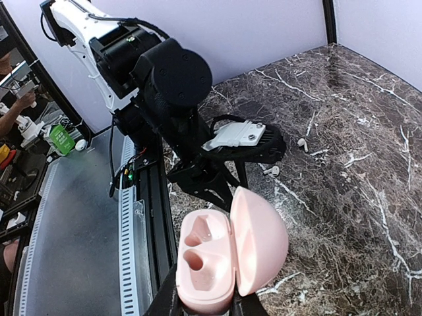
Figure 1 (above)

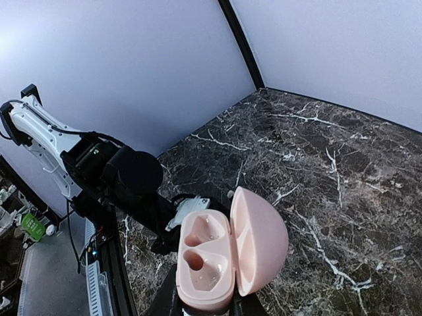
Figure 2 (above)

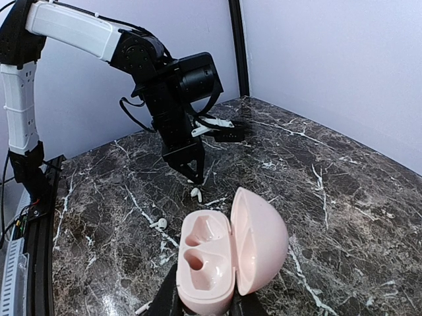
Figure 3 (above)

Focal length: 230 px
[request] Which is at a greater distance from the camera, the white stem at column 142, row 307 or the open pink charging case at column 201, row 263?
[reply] the white stem
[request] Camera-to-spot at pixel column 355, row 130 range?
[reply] 19.7 inches
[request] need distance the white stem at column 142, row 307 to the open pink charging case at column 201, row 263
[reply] 9.1 inches
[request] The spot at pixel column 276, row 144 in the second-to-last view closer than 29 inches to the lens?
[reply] yes
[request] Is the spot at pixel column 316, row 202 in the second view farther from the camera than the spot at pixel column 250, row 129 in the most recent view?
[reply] no
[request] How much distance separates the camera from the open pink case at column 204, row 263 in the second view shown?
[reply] 3.1 inches
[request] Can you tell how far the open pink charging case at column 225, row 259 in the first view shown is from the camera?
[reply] 3.0 inches
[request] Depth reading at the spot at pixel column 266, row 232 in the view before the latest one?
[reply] 2.9 inches
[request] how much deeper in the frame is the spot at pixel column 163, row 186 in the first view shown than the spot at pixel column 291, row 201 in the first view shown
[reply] 5.0 inches
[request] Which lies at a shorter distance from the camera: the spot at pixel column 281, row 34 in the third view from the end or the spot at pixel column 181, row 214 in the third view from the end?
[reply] the spot at pixel column 181, row 214 in the third view from the end
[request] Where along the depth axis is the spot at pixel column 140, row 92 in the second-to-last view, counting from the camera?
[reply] 29.2 inches
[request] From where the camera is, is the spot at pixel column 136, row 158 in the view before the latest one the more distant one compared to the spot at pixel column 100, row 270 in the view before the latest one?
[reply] no
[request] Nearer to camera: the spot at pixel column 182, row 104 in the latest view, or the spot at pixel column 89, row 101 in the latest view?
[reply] the spot at pixel column 182, row 104 in the latest view
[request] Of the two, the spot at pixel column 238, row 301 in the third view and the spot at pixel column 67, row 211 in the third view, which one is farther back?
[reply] the spot at pixel column 67, row 211 in the third view
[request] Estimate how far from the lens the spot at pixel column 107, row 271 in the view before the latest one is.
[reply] 18.2 inches
